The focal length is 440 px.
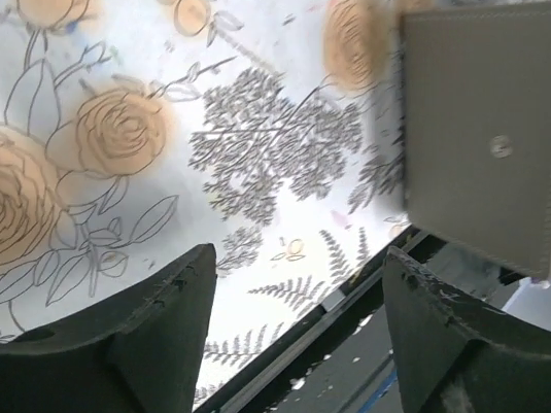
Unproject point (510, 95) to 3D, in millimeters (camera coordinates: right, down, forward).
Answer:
(88, -42, 160)

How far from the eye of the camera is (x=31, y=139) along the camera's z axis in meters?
0.120

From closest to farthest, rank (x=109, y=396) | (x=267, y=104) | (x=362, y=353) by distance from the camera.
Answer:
1. (x=109, y=396)
2. (x=267, y=104)
3. (x=362, y=353)

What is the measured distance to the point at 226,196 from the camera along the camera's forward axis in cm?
16.4

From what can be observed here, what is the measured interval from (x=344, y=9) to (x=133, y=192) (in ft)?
0.358

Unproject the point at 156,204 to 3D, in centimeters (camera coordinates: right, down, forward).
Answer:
(-3.9, -0.1, 14.8)

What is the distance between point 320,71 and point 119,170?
0.087m

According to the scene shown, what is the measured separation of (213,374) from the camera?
0.604ft

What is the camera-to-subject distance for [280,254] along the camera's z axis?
0.190 metres

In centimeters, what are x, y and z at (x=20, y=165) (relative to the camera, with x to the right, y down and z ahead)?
(-6.7, -1.1, 12.1)

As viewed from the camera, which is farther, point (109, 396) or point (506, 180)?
point (506, 180)

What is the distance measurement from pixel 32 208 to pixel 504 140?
165mm

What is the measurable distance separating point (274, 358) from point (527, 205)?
0.427 feet

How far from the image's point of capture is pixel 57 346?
0.067 meters

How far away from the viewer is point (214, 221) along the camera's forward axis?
0.164 metres

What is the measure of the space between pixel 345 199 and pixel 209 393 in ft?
0.337

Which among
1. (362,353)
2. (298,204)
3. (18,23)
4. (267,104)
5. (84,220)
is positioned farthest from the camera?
(362,353)

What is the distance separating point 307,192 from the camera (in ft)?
0.621

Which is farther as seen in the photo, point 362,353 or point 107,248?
point 362,353

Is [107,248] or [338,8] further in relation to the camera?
[338,8]

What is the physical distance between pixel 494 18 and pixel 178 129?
0.119m

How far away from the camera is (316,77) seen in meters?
0.176

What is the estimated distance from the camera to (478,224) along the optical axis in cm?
19.5
